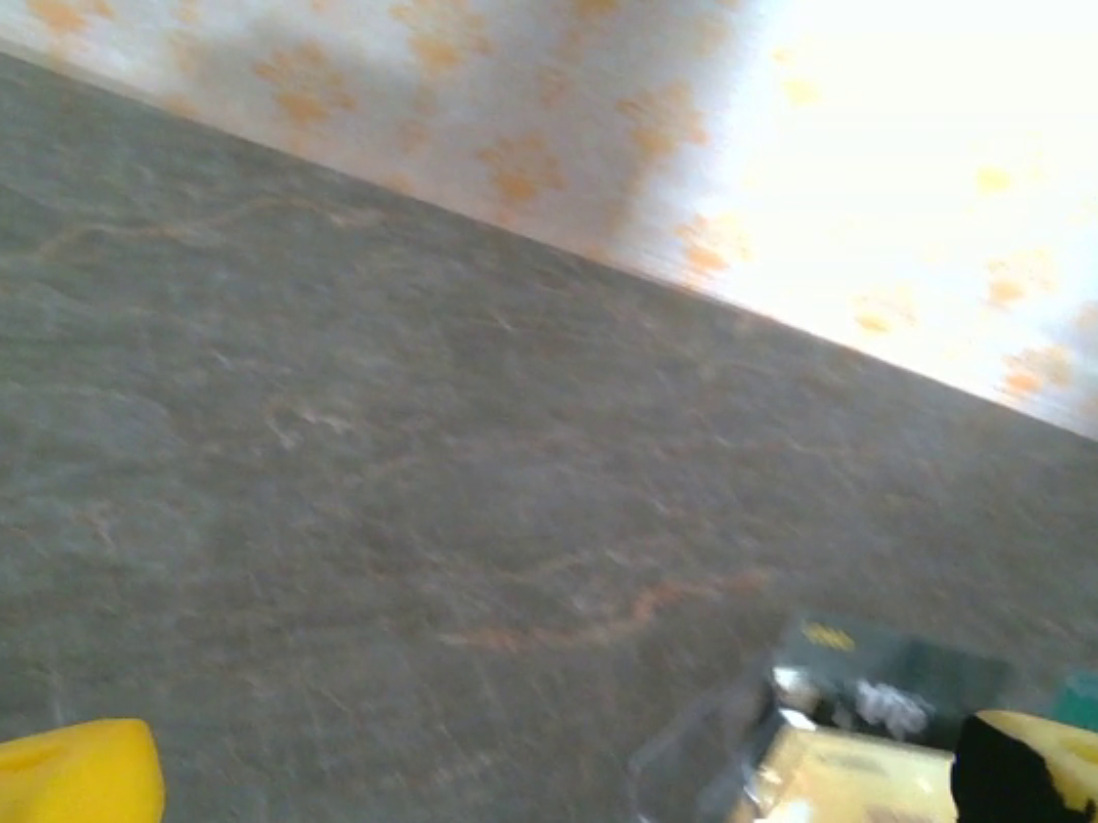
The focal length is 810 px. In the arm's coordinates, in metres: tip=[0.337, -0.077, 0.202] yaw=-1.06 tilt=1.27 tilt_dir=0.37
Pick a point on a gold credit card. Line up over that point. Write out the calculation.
Gold credit card: pixel (853, 811)
Going straight down, the gripper lands: below the image
Gap right in the image: about 0.150 m
Gap up in the image: about 0.058 m
Image right, in the arm's axes = (cos(yaw), sin(yaw)) = (cos(-1.06), sin(-1.06)) = (0.489, -0.872)
Image up, in the arm's axes = (-sin(yaw), cos(yaw)) = (0.872, 0.489)
Move = gap right * image right + gap up * image up = 0.150 * (0.489, -0.872) + 0.058 * (0.872, 0.489) = (0.124, -0.102) m
Target = tip + move = (0.337, -0.077) + (0.124, -0.102) = (0.461, -0.179) m
Length of the move = sqrt(0.124^2 + (-0.102)^2) = 0.161 m
Lined up before the move (within 0.02 m)? 0.161 >= 0.02, so no
